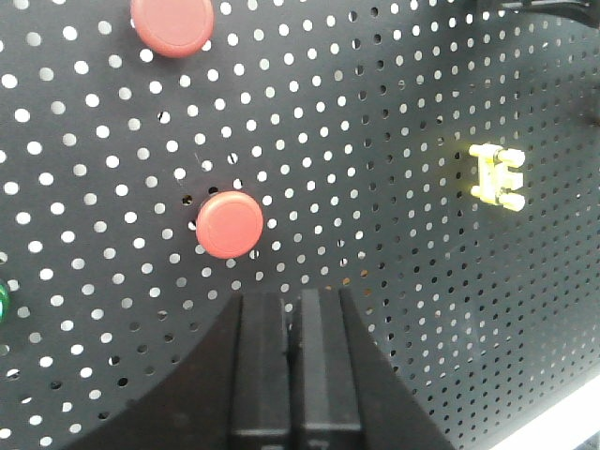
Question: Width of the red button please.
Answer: ~0.038 meters.

